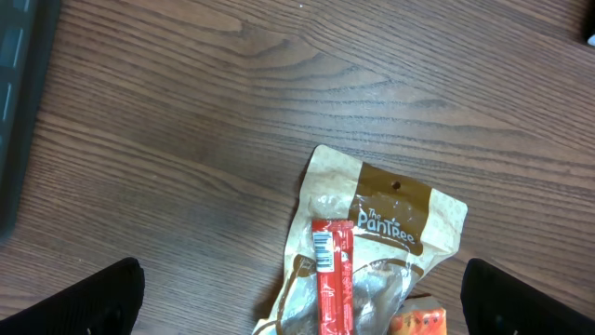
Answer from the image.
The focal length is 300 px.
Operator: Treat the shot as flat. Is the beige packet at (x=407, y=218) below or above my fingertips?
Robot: The beige packet at (x=407, y=218) appears above the fingertips in the shot.
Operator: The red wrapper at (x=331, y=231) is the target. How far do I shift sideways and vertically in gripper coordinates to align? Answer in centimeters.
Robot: The in-plane displacement from the gripper axis to the red wrapper at (x=331, y=231) amounts to 2.7 cm right and 8.1 cm down.
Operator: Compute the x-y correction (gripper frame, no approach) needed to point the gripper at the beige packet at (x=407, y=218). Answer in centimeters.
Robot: The alignment correction needed for the beige packet at (x=407, y=218) in the gripper's own frame is 9.4 cm right and 7.9 cm down.
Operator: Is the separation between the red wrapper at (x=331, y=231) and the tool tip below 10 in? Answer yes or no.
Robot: yes
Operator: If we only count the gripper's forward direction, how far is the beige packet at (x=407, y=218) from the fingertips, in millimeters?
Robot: Approx. 142 mm.
